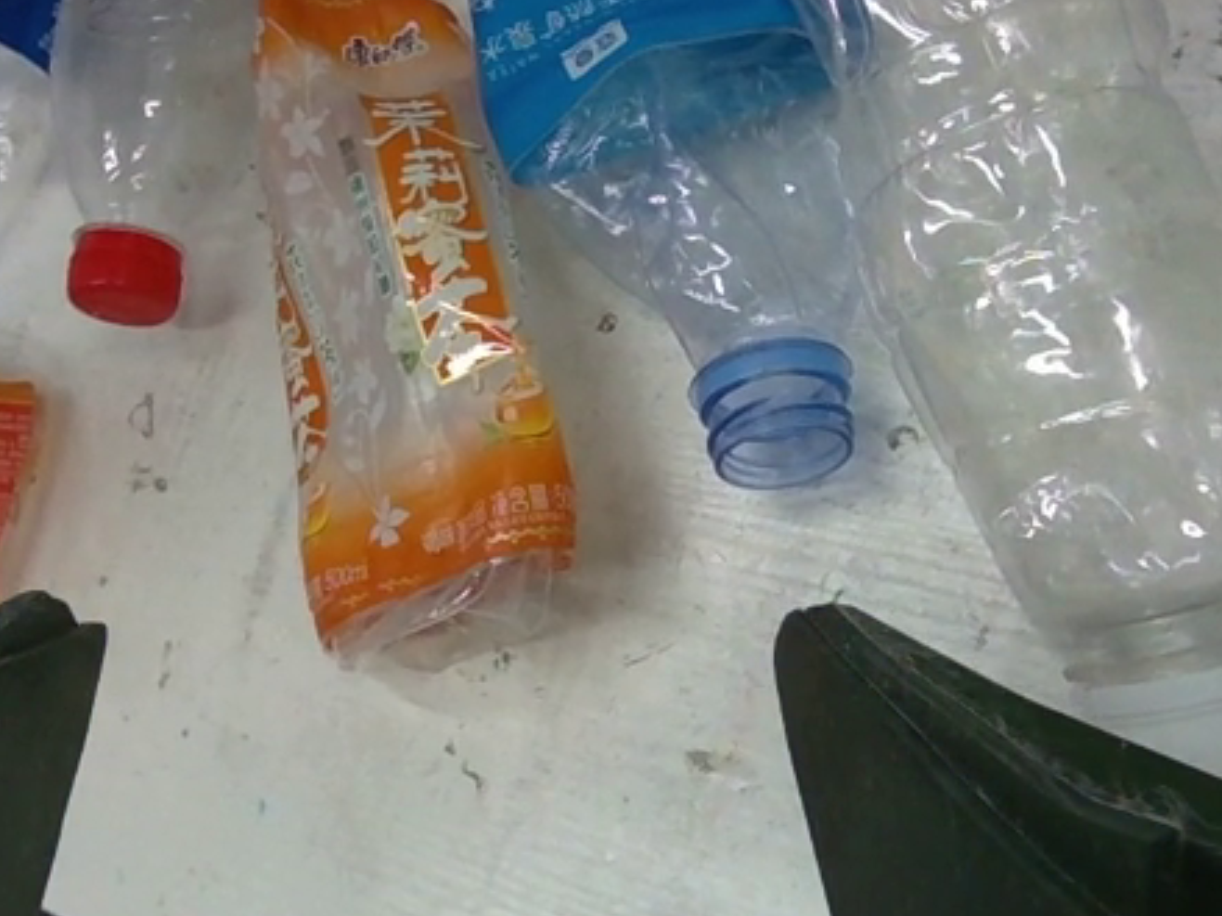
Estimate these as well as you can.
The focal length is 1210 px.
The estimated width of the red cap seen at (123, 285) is 3.1 centimeters.
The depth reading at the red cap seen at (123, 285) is 33.9 centimeters.
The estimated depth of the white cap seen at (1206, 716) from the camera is 19.6 centimeters.
